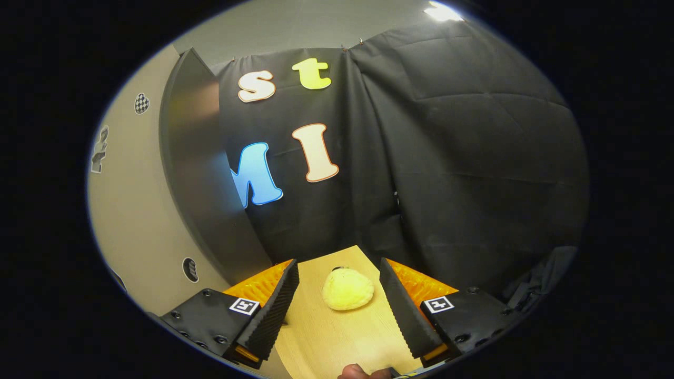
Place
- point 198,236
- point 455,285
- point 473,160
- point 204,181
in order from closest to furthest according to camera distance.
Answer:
1. point 198,236
2. point 204,181
3. point 473,160
4. point 455,285

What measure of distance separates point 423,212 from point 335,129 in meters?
0.610

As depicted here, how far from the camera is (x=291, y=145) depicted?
71.4cm

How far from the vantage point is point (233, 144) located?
0.599 metres

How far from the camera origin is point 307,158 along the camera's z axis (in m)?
0.751

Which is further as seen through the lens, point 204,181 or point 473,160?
point 473,160

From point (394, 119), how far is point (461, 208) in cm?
51.1

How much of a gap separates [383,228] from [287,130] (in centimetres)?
75.2

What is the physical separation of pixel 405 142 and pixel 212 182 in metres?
0.704

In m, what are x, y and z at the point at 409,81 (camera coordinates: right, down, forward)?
(0.301, -0.540, 0.515)

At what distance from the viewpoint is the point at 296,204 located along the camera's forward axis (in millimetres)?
750

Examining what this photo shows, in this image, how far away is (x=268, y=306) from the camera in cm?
7.1

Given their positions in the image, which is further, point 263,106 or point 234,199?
point 263,106

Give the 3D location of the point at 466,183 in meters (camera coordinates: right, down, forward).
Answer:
(0.471, -0.042, 0.487)

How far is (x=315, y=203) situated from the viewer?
0.789 m

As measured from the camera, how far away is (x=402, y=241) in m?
0.829

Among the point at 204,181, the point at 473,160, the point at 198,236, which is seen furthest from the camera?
the point at 473,160

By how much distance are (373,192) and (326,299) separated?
602 mm

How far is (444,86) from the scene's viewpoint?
16.22 inches

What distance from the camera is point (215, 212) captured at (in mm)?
302

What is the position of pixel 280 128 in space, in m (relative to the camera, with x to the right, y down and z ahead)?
(-0.265, -0.337, 0.686)

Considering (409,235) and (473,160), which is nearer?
(473,160)

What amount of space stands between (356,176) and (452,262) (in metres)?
0.675
